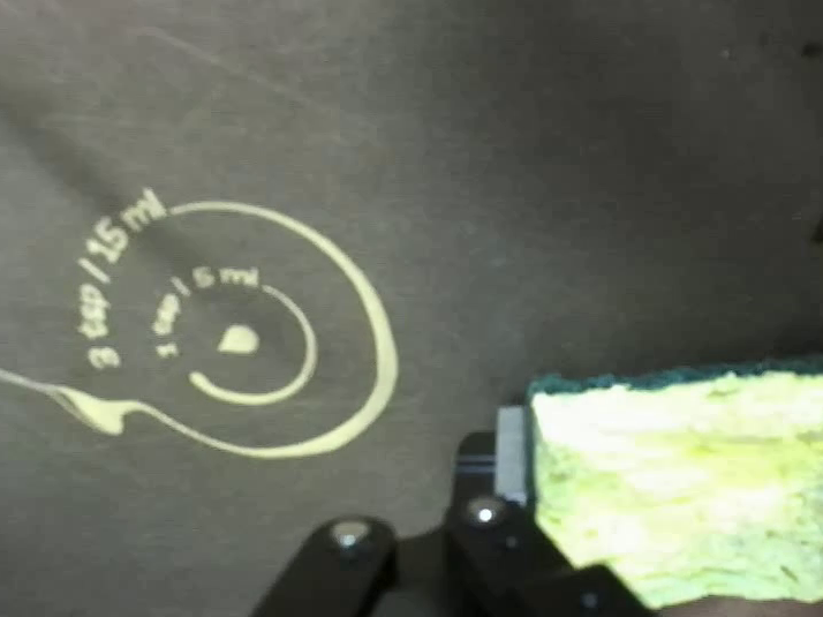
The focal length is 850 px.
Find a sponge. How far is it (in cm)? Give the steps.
Position in the image: (691, 458)
Edge pixels: (703, 368), (712, 595)
Size in pixels = sqrt((712 - 703)**2 + (595 - 368)**2) = 227 px
Real size ~ 4.4 cm
Depth = focal length * real size / size in pixels = 850 * 4.4 / 227 = 16.5 cm
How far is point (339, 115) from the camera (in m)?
0.138
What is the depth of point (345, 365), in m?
0.166
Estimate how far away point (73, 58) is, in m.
0.134
